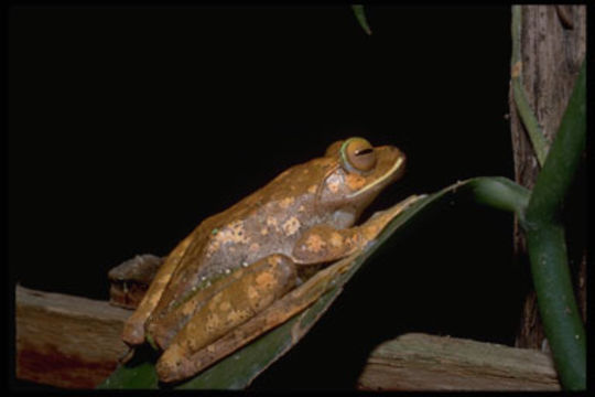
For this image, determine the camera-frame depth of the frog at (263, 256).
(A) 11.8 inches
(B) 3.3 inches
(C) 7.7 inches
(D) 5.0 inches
(C)
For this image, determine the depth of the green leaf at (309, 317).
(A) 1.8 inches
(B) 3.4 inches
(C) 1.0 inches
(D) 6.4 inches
(D)
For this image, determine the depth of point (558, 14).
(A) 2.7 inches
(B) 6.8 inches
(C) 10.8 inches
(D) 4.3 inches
(B)
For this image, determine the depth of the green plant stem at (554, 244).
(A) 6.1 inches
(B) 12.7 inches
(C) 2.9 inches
(A)
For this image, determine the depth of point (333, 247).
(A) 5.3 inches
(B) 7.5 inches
(B)
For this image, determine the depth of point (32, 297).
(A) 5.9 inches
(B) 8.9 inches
(B)
